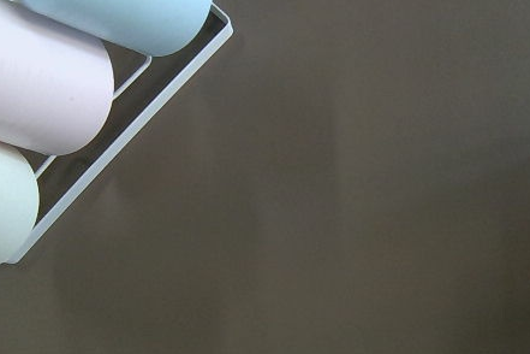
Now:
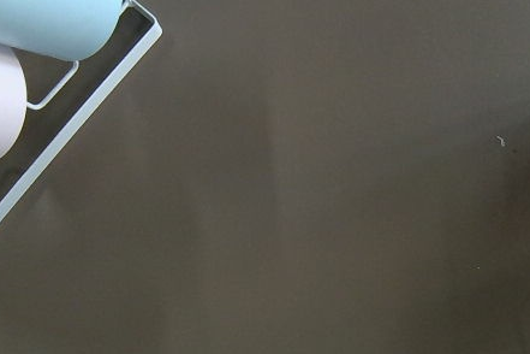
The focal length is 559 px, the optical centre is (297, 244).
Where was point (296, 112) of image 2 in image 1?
[361, 117]
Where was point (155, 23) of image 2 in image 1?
[228, 23]
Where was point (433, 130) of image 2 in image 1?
[496, 142]
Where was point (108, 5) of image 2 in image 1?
[200, 4]
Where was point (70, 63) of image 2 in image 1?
[145, 57]
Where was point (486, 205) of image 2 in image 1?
out of view
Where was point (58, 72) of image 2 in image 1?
[132, 66]
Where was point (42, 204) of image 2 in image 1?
[108, 194]
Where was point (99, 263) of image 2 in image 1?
[160, 255]
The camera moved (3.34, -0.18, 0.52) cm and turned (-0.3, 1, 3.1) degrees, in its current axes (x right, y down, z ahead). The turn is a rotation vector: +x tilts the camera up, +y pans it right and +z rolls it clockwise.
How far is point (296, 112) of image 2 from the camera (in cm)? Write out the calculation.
Match in image 1: (361, 117)
Lens distortion: small
With the camera's turn undone = (361, 117) rotated by (0.3, -1, -3.1) degrees = (344, 111)
Parallax in x = 344 - 296 = 48 px
Pixels from centre = 344 - 297 = 47 px
Depth = (focal length * move right - pixels from centre * move ahead) / parallax = (559 * 3.34 - 47 * 0.52) / 48 = (1867.06 - 24.44) / 48 = 1842.62 / 48 = 38.4 cm
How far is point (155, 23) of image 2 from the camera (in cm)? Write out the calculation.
Match in image 1: (228, 23)
Lens distortion: small
With the camera's turn undone = (228, 23) rotated by (0.3, -1, -3.1) degrees = (206, 23)
Parallax in x = 206 - 155 = 51 px
Pixels from centre = 206 - 297 = -91 px
Depth = (focal length * move right - pixels from centre * move ahead) / parallax = (559 * 3.34 - (-91) * 0.52) / 51 = (1867.06 - (-47.32)) / 51 = 1914.38 / 51 = 37.5 cm
